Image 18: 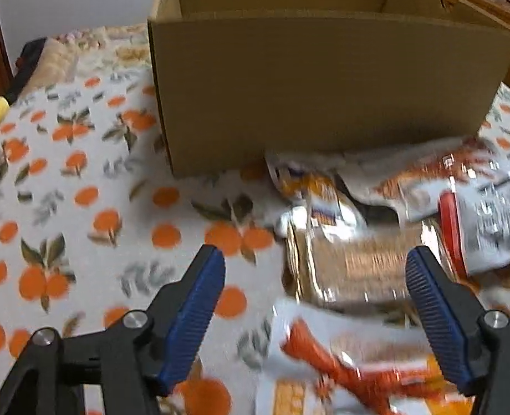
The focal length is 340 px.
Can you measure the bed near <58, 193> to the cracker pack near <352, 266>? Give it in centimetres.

22.6 cm

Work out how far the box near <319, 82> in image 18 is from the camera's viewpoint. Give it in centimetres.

21.4 cm

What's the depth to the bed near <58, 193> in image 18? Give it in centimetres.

24.4 cm

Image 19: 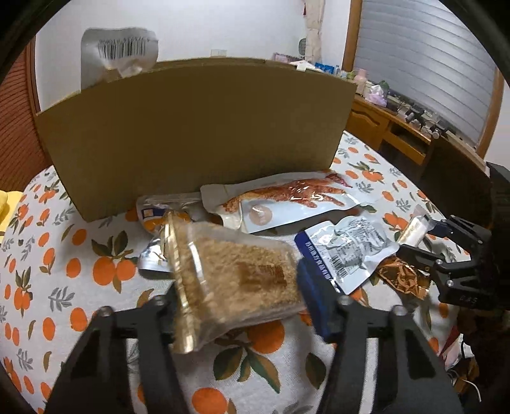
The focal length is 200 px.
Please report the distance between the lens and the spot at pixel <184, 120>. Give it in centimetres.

12.9 cm

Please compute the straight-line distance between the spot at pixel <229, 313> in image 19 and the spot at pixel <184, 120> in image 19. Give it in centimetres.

13.1 cm

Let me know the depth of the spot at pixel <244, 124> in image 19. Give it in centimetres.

15.3 cm

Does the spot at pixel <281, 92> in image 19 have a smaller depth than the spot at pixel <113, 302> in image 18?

yes

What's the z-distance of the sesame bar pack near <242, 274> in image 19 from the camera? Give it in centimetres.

9.2 cm

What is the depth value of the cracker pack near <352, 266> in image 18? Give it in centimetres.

18.6 cm

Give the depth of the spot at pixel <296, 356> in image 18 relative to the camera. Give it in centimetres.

14.9 cm

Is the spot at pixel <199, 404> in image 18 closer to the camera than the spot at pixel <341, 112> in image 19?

yes

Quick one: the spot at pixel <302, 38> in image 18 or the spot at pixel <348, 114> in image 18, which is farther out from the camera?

the spot at pixel <348, 114> in image 18

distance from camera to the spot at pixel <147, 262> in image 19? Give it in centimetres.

12.3 cm

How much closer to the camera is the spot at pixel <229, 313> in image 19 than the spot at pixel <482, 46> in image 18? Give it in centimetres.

13.0 cm

